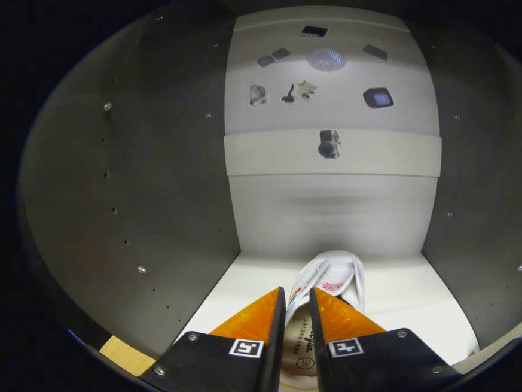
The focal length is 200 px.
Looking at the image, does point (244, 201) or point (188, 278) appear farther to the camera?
point (244, 201)

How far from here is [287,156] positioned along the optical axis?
0.285 meters

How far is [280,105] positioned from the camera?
271 mm

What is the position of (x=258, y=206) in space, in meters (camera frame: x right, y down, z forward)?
(-0.004, 0.020, 0.321)

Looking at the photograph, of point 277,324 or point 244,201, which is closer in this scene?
point 277,324

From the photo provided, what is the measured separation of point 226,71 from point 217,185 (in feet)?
0.770

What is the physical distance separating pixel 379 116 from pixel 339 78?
3.67 inches

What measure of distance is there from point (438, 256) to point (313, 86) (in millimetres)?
358

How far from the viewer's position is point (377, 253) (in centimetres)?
28.0

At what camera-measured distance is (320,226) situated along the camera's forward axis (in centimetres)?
29.7

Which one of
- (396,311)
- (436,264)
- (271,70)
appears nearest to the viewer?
(396,311)

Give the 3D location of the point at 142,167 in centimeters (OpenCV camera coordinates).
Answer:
(-11.6, -3.3, 16.3)

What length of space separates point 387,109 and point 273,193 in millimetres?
236

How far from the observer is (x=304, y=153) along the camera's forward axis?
0.276m

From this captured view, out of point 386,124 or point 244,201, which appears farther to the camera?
point 244,201

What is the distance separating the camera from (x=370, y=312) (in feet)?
0.549

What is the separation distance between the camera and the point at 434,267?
0.648 feet

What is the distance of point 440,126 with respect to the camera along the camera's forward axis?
0.185m

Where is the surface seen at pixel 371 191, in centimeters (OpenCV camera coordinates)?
(16.2, -0.9, 25.7)

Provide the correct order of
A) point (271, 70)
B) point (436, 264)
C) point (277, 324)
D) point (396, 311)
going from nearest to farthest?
point (277, 324), point (396, 311), point (436, 264), point (271, 70)

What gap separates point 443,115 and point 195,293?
456mm

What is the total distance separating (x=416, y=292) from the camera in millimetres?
169

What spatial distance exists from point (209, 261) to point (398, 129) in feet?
1.157
